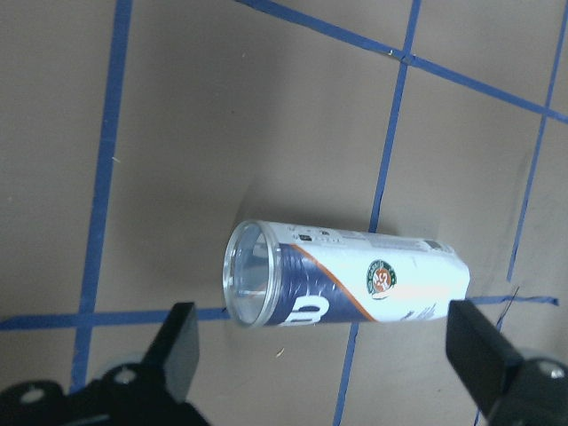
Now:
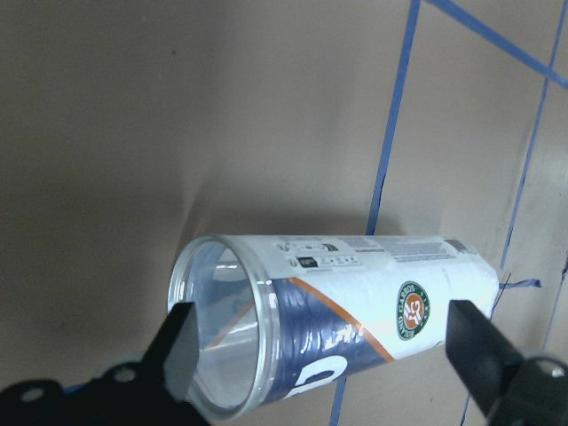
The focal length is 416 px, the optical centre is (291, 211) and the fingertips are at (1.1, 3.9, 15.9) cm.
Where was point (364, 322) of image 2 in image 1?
[342, 280]
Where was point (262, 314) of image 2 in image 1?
[272, 265]
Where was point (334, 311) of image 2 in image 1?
[319, 268]
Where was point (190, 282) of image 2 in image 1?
[238, 251]
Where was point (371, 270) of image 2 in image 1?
[350, 248]
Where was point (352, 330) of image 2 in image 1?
[332, 283]
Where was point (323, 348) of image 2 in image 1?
[311, 290]
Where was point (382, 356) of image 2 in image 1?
[357, 307]
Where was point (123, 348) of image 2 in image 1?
[196, 291]
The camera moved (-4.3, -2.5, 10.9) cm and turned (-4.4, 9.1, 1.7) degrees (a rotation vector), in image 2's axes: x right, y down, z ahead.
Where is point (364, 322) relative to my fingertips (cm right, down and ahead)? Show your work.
Same point in image 1: (342, 280)
Lens distortion: small
Without the rotation = (342, 280) rotated by (4.4, -9.1, -1.7) degrees = (277, 247)
Disparity in x = 277 - 364 = -87 px
Pixels from centre = 277 - 291 = -14 px
Depth = (focal length · move right - pixels from centre · move ahead) / disparity = (416 · (-4.3) - (-14) · 10.9) / (-87) = (-1788.8 - (-152.6)) / (-87) = -1636.2 / (-87) = 18.8 cm
Right of the camera = (x - centre x) · depth / focal length = (364 - 291) · 18.8 / 416 = 3.3 cm
Down from the camera = (y - centre y) · depth / focal length = (322 - 211) · 18.8 / 416 = 5.0 cm
From the fingertips = (right, down, depth) - fingertips = (3.3, 5.0, 18.8) - (1.1, 3.9, 15.9) = (2.2, 1.1, 2.9) cm
Would closing now pinch that exact spot? no
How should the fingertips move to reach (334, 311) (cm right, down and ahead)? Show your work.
Same point in image 1: (319, 268)
Lens distortion: small
Without the rotation = (319, 268) rotated by (4.4, -9.1, -1.7) degrees = (254, 236)
Disparity in x = 254 - 334 = -80 px
Pixels from centre = 254 - 291 = -37 px
Depth = (focal length · move right - pixels from centre · move ahead) / disparity = (416 · (-4.3) - (-37) · 10.9) / (-80) = (-1788.8 - (-403.3)) / (-80) = -1385.5 / (-80) = 17.3 cm
Right of the camera = (x - centre x) · depth / focal length = (334 - 291) · 17.3 / 416 = 1.8 cm
Down from the camera = (y - centre y) · depth / focal length = (311 - 211) · 17.3 / 416 = 4.2 cm
From the fingertips = (right, down, depth) - fingertips = (1.8, 4.2, 17.3) - (1.1, 3.9, 15.9) = (0.7, 0.3, 1.4) cm
Would closing now pinch that exact spot? maybe
